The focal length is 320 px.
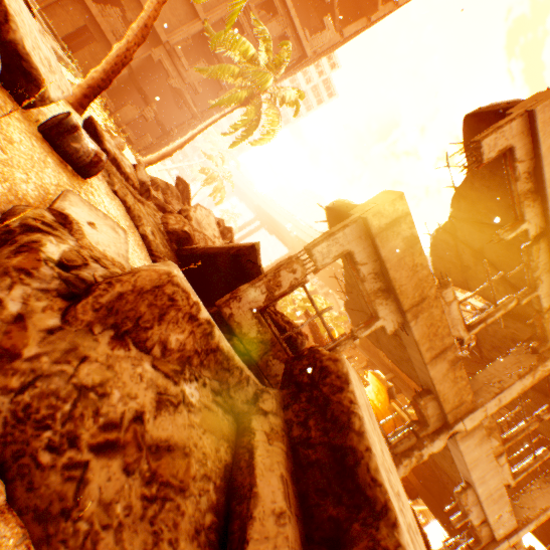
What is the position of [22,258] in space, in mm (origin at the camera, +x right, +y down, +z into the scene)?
(-2022, -130, 2460)

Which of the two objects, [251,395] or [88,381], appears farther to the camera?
[251,395]

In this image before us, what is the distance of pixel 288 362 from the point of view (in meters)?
4.27

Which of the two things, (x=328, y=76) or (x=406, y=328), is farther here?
(x=328, y=76)

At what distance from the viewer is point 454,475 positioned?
9791mm

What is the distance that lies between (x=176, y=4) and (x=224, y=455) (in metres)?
27.9

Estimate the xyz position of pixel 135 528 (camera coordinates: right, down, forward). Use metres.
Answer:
(-0.94, 1.69, 2.16)

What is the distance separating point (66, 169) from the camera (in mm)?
4555

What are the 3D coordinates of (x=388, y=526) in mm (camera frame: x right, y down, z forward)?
(825, 1844, 2486)

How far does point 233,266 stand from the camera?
253 inches

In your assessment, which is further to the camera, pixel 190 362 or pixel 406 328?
pixel 406 328

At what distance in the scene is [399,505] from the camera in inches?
123

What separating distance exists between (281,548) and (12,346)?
7.57 feet

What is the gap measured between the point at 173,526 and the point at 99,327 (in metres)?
1.54

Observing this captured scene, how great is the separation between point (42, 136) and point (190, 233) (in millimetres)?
4236

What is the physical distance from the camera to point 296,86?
67087mm

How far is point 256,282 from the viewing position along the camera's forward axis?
4.51m

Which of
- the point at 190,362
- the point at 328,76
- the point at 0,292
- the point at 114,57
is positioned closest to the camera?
the point at 0,292

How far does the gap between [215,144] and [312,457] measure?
176ft

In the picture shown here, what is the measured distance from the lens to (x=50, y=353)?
216 cm

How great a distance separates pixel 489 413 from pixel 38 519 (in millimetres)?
7611

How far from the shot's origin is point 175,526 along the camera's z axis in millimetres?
2283

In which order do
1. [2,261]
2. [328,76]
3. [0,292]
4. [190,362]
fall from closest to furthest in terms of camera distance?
1. [0,292]
2. [2,261]
3. [190,362]
4. [328,76]
